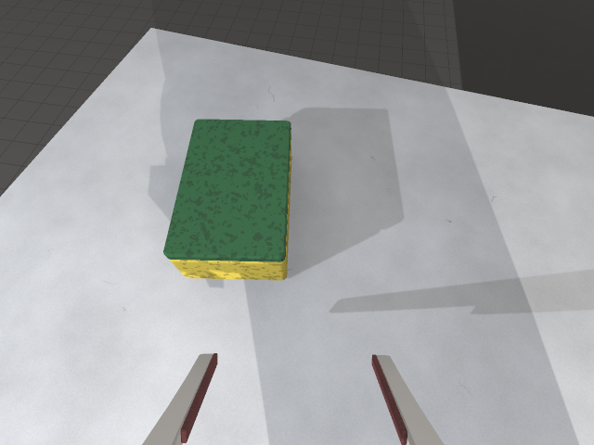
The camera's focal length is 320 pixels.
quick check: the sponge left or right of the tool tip left
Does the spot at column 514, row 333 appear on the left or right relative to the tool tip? right
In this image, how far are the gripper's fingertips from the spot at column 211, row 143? 12.8 cm
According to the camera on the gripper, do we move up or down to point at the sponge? up
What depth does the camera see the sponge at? 17.2 cm
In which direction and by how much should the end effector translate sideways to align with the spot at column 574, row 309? 15.8 cm right
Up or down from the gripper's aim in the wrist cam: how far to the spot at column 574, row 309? 0.3 cm up
